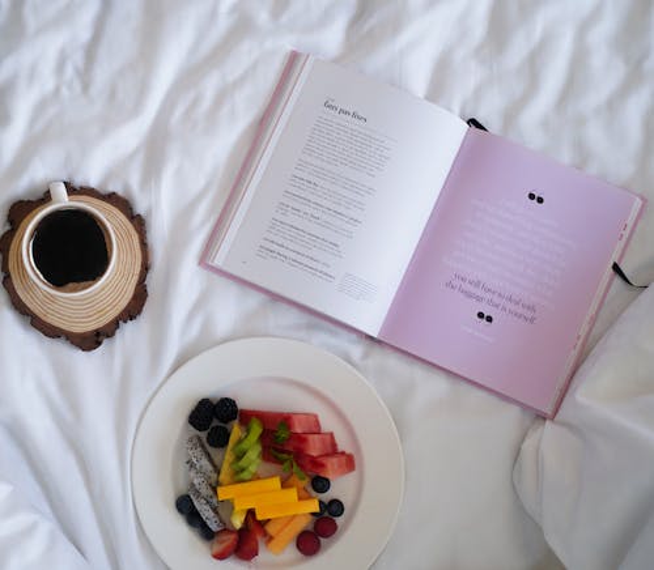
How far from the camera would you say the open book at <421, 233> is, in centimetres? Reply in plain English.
The open book at <421, 233> sits 114.6 centimetres from the camera.
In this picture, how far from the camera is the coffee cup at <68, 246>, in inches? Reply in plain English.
The depth of the coffee cup at <68, 246> is 41.1 inches.
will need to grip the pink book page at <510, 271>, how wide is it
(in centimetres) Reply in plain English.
The pink book page at <510, 271> measures 19.1 centimetres across.
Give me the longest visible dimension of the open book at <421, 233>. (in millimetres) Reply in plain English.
The true length of the open book at <421, 233>, not its pixel size, is 386 millimetres.
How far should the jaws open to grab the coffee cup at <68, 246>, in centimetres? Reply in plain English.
To fit around the coffee cup at <68, 246>, the fingers should spread 8.7 centimetres.
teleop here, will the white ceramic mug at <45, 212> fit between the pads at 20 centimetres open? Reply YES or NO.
YES
